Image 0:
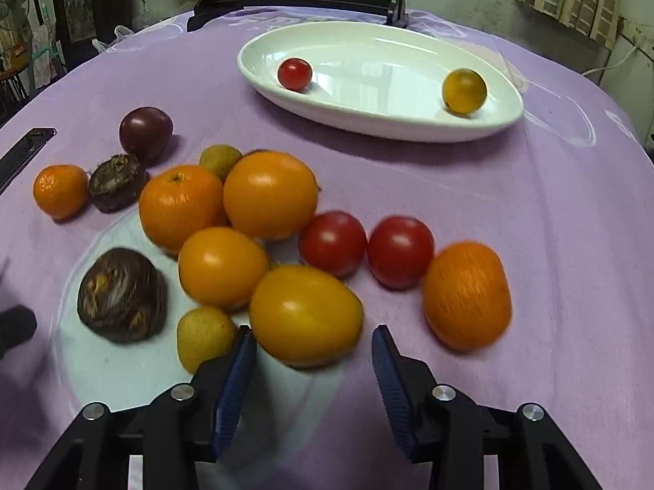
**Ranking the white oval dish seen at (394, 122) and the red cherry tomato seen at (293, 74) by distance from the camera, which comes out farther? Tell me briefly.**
Farther: the red cherry tomato

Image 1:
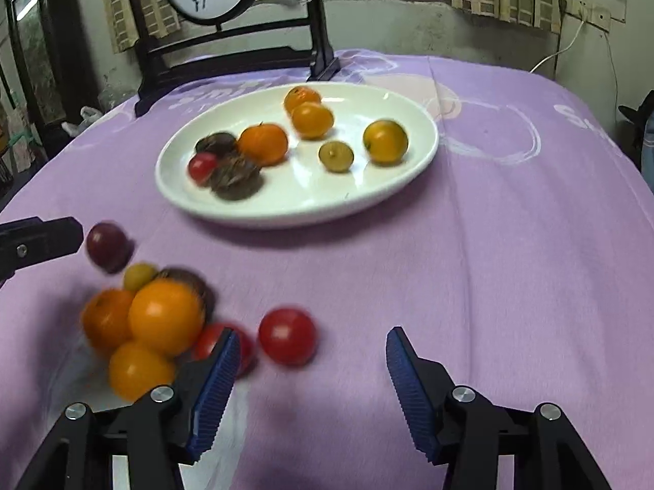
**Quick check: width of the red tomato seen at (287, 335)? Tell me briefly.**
About 2.9 cm.

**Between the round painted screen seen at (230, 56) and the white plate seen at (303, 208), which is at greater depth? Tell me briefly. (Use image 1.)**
I'd go with the round painted screen.

